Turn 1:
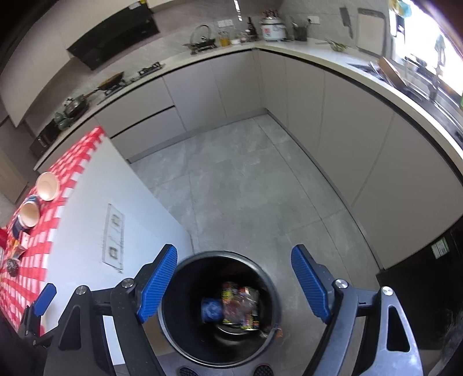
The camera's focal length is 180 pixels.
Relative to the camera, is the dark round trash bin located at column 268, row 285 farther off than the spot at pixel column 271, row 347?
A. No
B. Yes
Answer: A
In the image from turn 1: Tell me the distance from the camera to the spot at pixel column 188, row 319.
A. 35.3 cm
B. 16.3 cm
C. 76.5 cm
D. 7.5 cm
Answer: A
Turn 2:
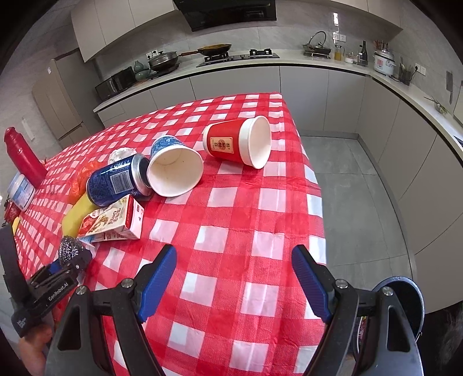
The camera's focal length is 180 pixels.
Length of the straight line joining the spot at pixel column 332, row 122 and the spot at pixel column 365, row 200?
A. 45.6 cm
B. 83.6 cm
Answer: B
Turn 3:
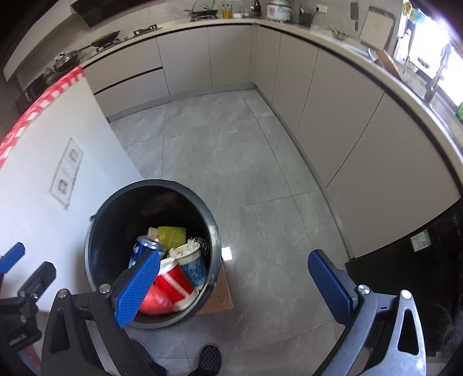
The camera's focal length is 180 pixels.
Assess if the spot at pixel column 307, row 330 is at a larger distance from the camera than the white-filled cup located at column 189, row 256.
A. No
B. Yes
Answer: B
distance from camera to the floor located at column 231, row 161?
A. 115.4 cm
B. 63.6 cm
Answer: A
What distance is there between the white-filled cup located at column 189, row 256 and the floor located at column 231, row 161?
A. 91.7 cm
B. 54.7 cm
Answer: A
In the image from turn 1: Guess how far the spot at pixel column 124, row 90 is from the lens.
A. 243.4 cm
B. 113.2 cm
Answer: B
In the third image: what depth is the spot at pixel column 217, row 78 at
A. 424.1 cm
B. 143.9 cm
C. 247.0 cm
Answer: B
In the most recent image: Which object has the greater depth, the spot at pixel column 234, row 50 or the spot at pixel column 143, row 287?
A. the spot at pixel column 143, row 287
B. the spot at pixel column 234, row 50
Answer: B
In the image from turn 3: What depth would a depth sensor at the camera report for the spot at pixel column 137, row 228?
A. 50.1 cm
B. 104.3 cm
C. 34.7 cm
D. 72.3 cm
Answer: C
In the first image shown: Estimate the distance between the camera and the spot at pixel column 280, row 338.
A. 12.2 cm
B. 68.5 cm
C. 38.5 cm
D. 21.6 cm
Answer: B
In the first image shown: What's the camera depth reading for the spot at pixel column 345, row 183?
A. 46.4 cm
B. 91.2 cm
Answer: B
